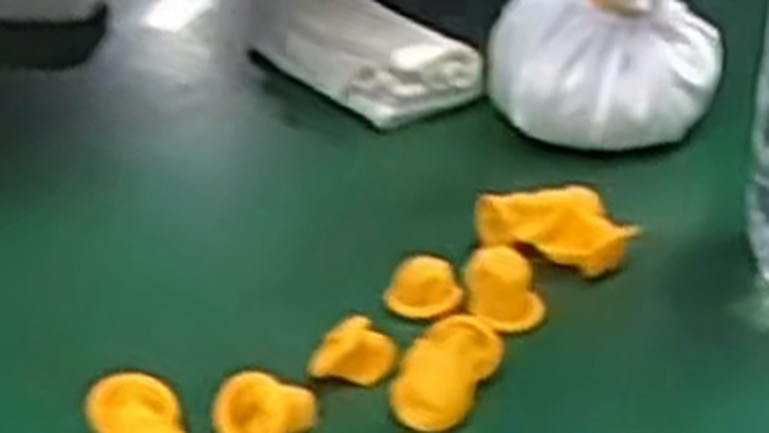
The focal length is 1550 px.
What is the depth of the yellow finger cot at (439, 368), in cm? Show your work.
Edges: (480, 318), (406, 430)
Actual span: about 3.6 cm
Apparent span = sqrt((480 - 406)^2 + (430 - 318)^2) = 134 px
Distance = focal length * actual span / apparent span = 1550 * 3.6 / 134 = 41.6 cm
